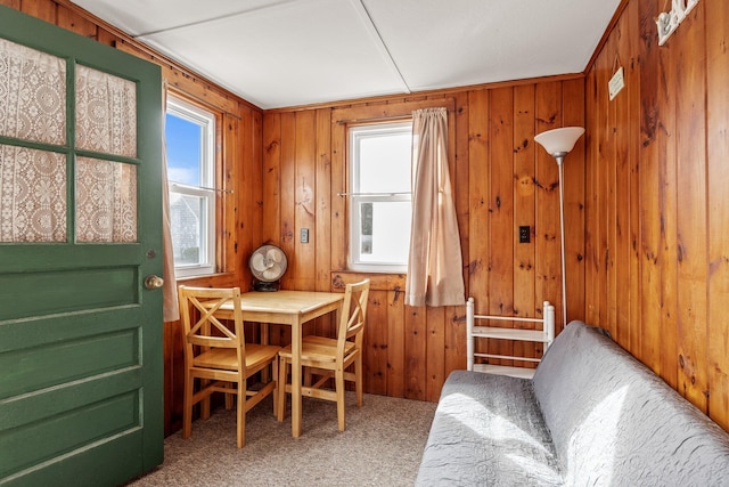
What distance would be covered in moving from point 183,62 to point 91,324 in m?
1.65

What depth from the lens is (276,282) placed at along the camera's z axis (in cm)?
322

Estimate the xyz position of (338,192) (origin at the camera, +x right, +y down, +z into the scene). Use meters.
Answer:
(-0.20, -0.41, 3.16)

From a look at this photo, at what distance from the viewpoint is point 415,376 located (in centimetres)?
295

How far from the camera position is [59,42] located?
5.36 ft

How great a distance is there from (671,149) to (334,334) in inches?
95.6

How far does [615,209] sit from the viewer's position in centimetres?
199

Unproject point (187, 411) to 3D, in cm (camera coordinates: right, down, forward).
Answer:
(-105, 100, 235)

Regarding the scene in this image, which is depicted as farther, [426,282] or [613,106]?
[426,282]

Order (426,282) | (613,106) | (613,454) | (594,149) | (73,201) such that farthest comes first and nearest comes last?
(426,282) > (594,149) > (613,106) > (73,201) > (613,454)

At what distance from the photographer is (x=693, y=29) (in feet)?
4.13

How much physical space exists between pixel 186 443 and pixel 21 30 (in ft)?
7.06

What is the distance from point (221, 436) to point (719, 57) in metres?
2.82

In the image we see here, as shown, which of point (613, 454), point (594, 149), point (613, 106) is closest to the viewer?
point (613, 454)

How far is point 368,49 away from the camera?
228 centimetres

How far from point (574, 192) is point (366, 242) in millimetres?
1527

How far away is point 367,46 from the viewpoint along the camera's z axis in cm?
224

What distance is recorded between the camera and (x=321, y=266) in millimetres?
3197

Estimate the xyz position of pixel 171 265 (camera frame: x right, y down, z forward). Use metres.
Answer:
(-1.09, 0.12, 2.23)

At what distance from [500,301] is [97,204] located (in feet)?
7.99

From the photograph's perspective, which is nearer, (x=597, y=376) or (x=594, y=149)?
(x=597, y=376)

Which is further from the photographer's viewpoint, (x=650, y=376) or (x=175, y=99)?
(x=175, y=99)

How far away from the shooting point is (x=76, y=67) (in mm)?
1702
